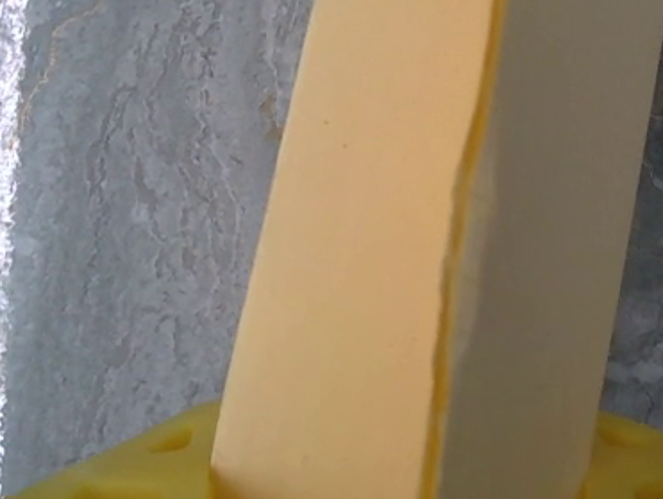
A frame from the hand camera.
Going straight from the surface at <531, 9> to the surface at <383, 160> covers 0.9 in.
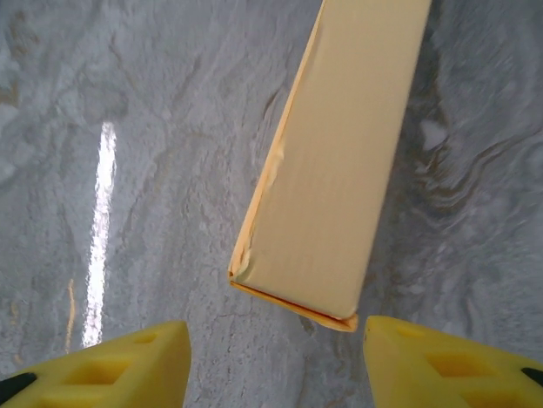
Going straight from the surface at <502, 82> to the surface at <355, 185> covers 8.1 in.
